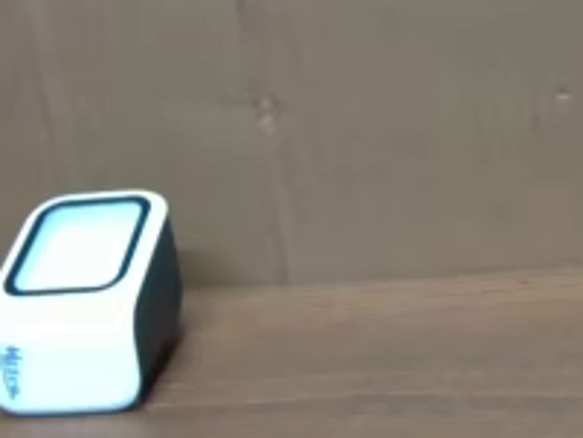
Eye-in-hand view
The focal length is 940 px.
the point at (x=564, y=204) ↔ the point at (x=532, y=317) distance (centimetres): 9.1
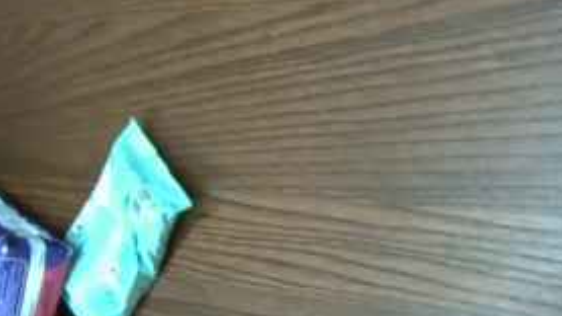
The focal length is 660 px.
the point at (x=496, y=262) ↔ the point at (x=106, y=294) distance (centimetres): 24.7
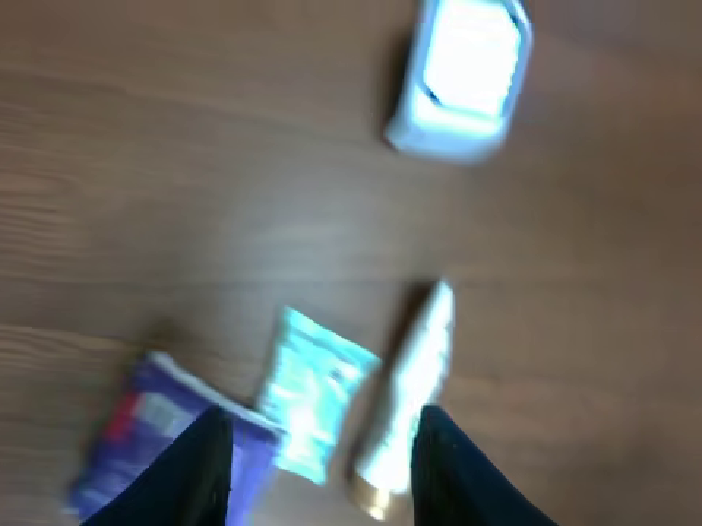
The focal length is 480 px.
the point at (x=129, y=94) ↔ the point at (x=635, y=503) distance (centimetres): 64.8
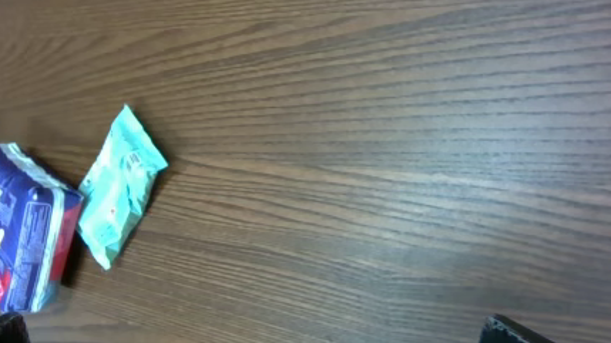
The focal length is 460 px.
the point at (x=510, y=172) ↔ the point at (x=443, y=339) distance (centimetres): 12.2
